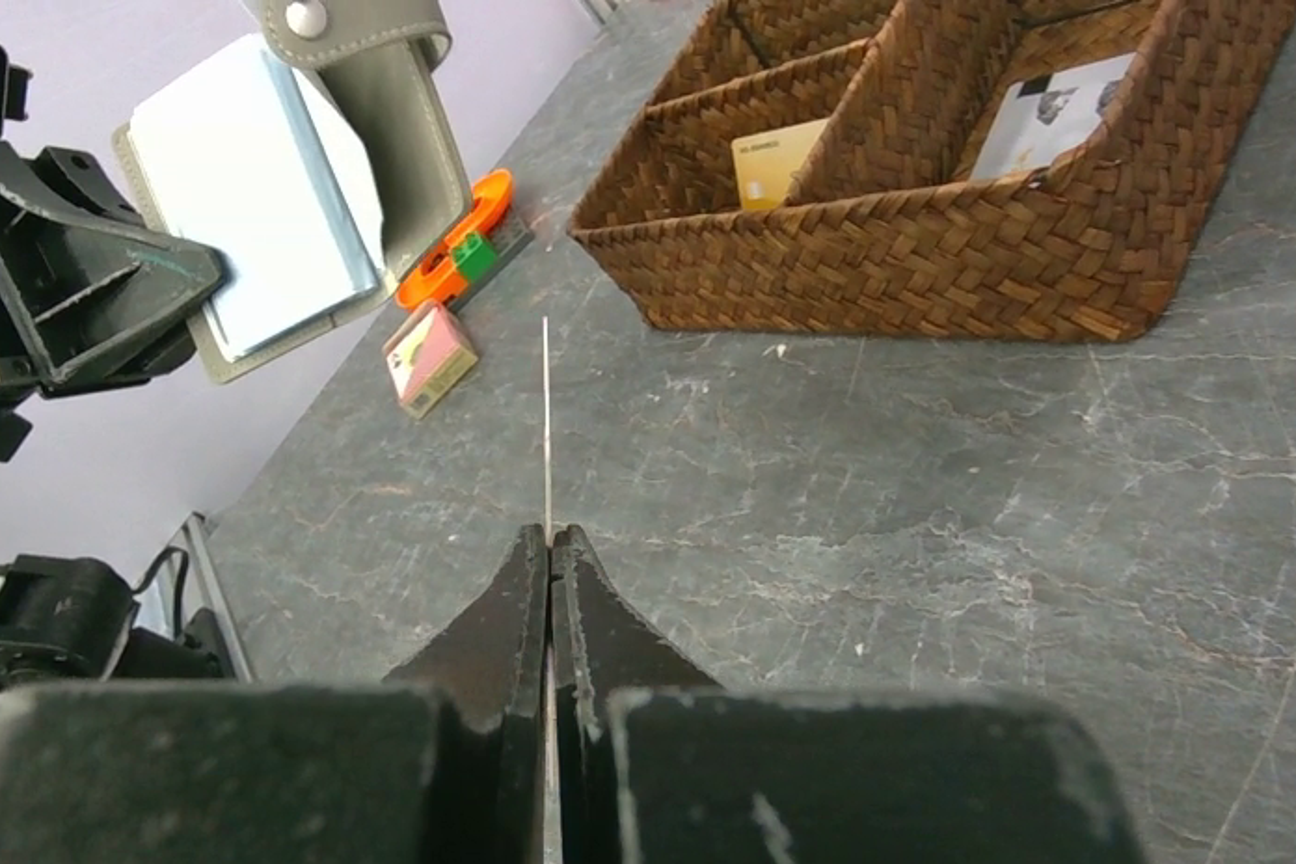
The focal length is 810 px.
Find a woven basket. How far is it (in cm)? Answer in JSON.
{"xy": [902, 250], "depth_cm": 28.9}
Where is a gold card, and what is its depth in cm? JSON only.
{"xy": [769, 153], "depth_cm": 41.2}
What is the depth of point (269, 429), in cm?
85.0
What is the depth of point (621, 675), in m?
0.08
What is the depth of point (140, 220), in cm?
32.2
